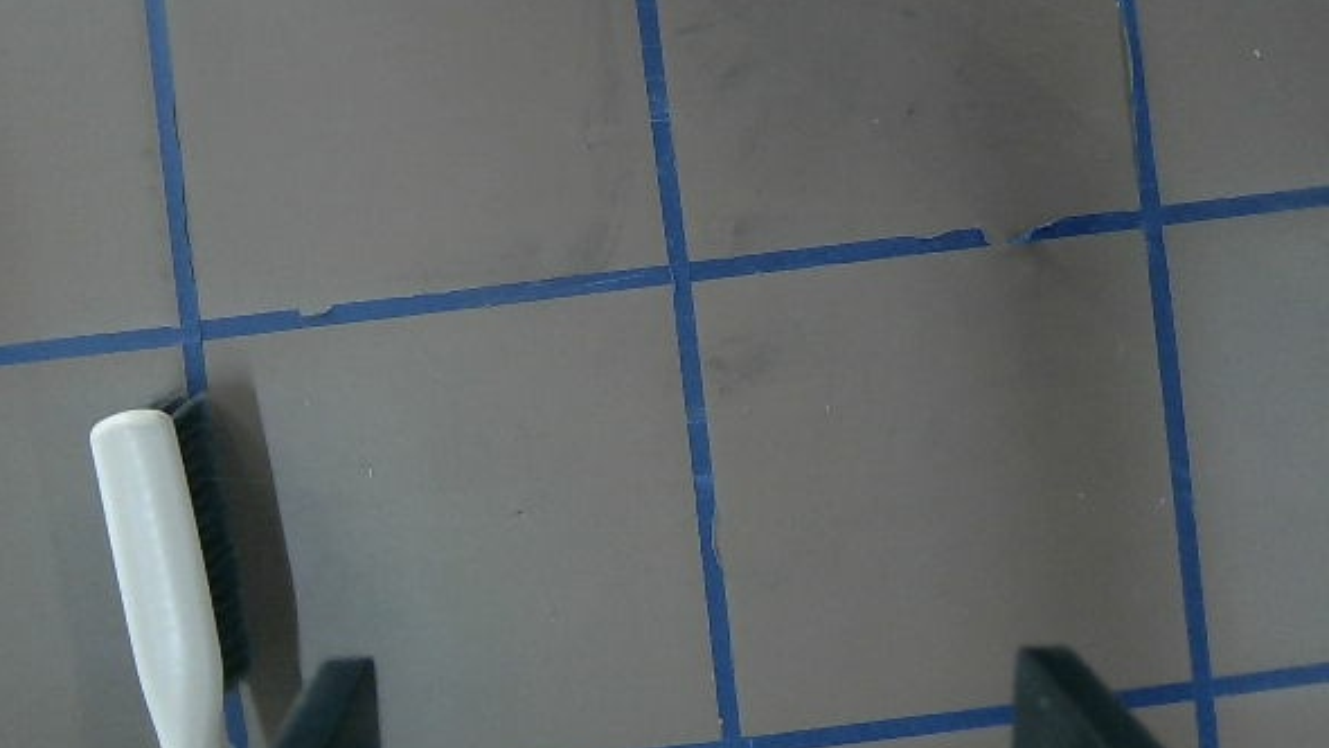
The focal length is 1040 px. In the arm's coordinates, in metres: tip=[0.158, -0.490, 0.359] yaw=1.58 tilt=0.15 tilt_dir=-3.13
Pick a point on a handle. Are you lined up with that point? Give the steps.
Handle: at (136, 442)
Going straight down, the gripper lands at: (641, 454)
Offset right in the picture ≈ -0.226 m
Offset up in the picture ≈ 0.013 m
Picture right, in the arm's axes = (cos(yaw), sin(yaw)) = (cos(1.58), sin(1.58)) = (-0.009, 1.000)
Picture up, in the arm's axes = (-sin(yaw), cos(yaw)) = (-1.000, -0.009)
Move = offset right * picture right + offset up * picture up = -0.226 * (-0.009, 1.000) + 0.013 * (-1.000, -0.009) = (-0.011, -0.226) m
Goal = tip + move = (0.158, -0.490) + (-0.011, -0.226) = (0.147, -0.716) m
Length of the move = sqrt((-0.011)^2 + (-0.226)^2) = 0.226 m
Lined up (within 0.02 m)? 0.226 >= 0.02, so no
